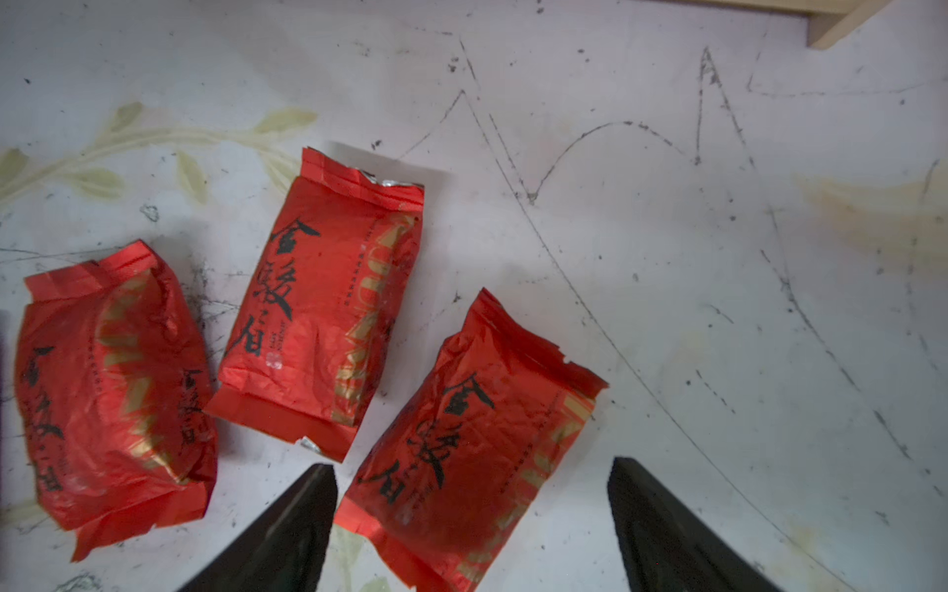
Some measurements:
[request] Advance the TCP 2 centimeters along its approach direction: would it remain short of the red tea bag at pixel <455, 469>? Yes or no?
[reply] no
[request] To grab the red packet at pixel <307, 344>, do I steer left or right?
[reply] left
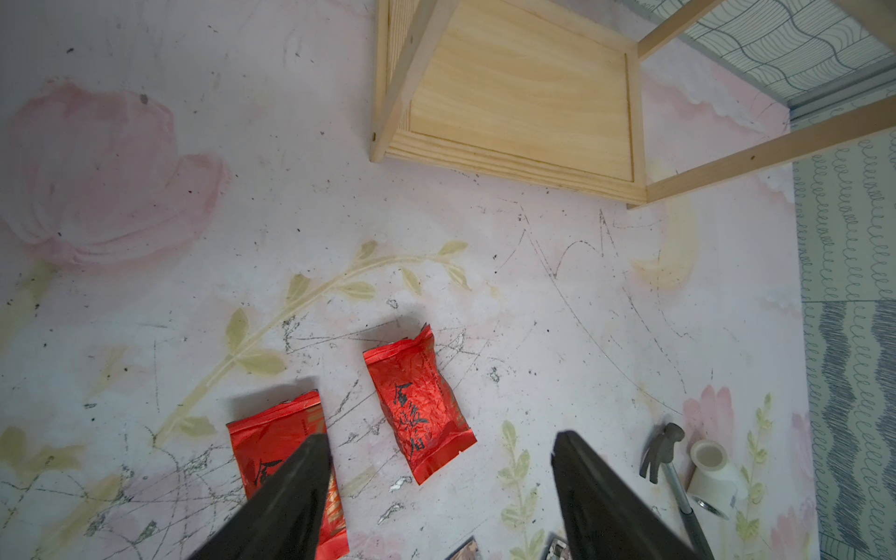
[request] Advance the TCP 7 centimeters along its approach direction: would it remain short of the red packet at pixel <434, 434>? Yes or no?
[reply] yes
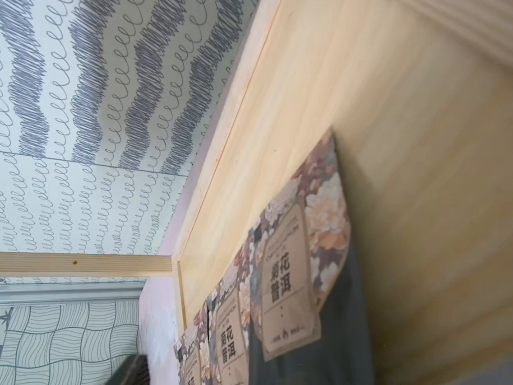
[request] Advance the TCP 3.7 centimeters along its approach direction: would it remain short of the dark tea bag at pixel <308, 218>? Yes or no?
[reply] no
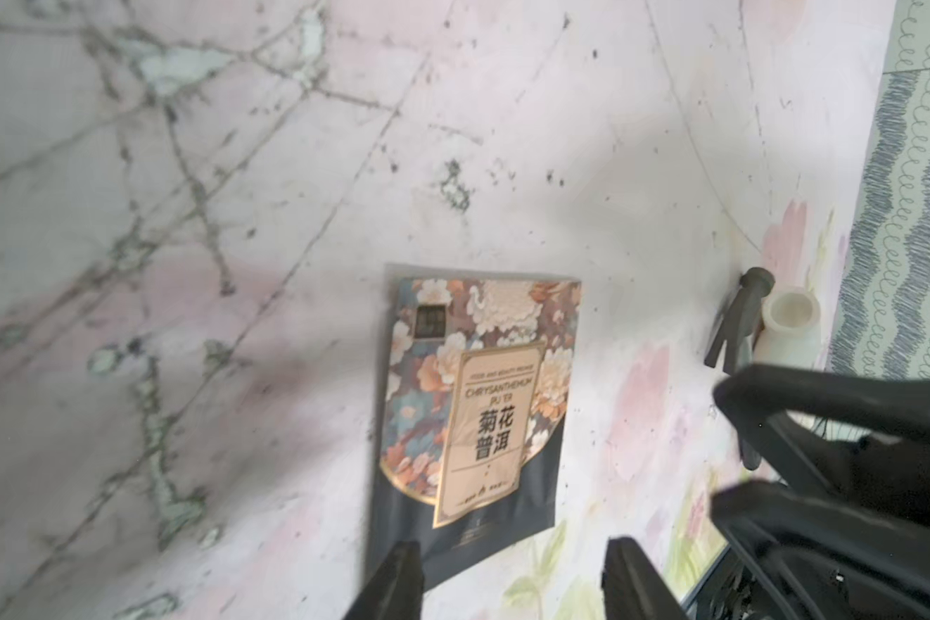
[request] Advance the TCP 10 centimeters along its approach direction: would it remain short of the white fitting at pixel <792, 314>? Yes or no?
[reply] yes
